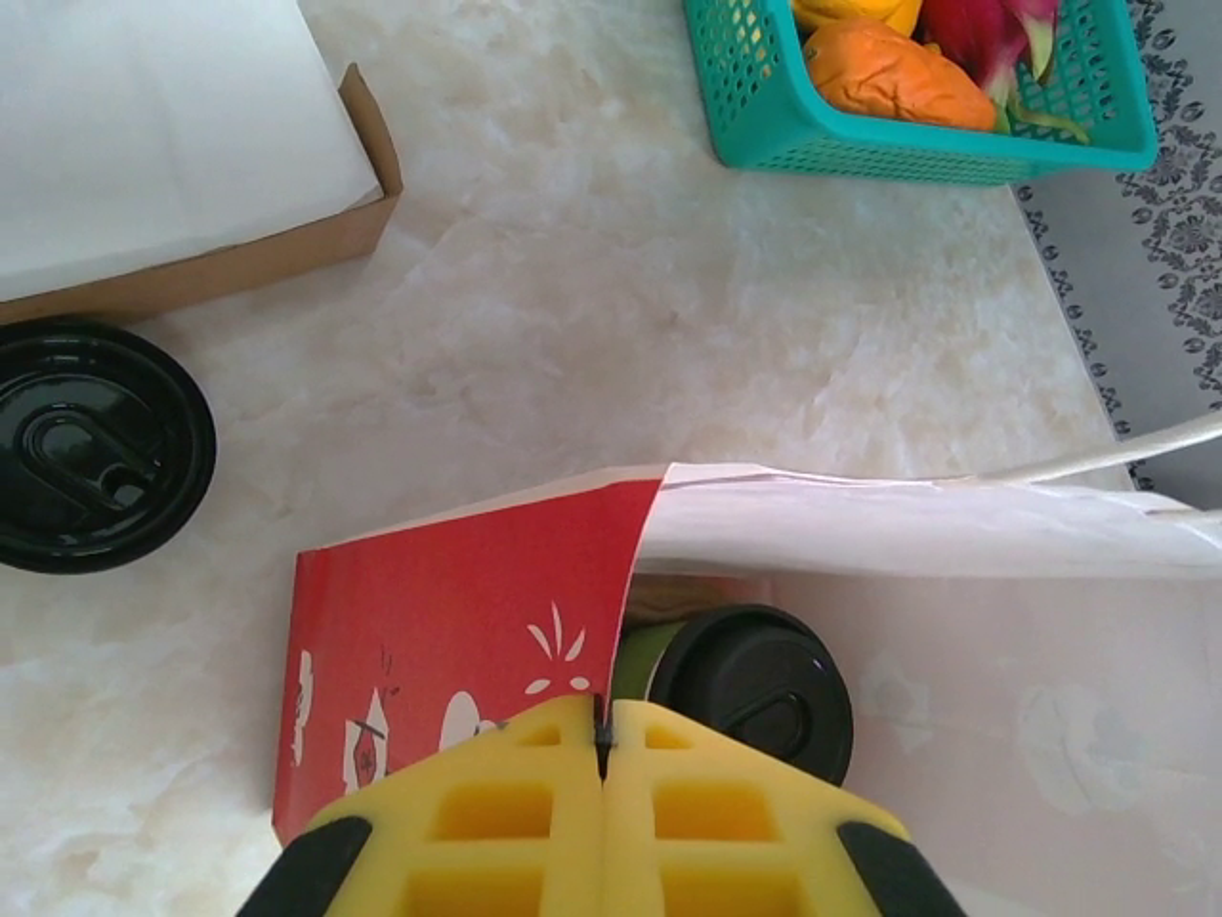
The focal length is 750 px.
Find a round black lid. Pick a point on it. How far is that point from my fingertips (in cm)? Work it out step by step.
Where the fingertips would meet: at (604, 739), depth: about 9.4 cm
Round black lid: at (107, 434), depth: about 28.1 cm
Forward = object depth - fingertip depth = 28.1 - 9.4 = 18.7 cm
Right of the fingertips: about -18.6 cm
Down from the fingertips: about -4.6 cm
Total distance = sqrt(forward^2 + right^2 + down^2) = sqrt(18.7^2 + (-18.6)^2 + (-4.6)^2) = 26.8 cm
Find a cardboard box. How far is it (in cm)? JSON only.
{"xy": [249, 266], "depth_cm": 30.4}
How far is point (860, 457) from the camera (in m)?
0.49
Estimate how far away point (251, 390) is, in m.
0.33
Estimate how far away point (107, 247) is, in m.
0.27
